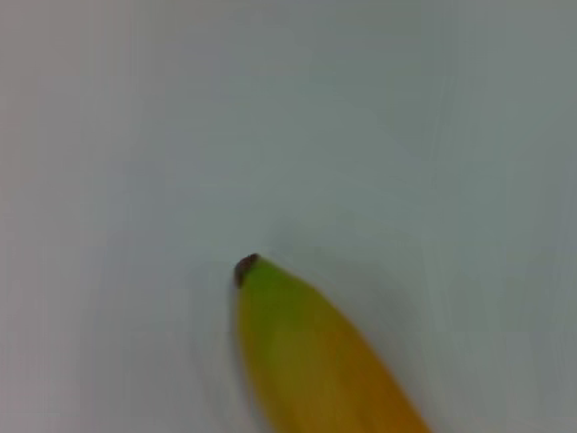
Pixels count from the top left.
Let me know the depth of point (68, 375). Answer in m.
0.241 m

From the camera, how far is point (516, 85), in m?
0.274 m

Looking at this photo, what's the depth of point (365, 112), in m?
0.266 m

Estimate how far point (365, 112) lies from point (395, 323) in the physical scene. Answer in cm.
7.0 cm

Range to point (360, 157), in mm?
263 mm

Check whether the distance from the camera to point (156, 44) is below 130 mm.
Nope

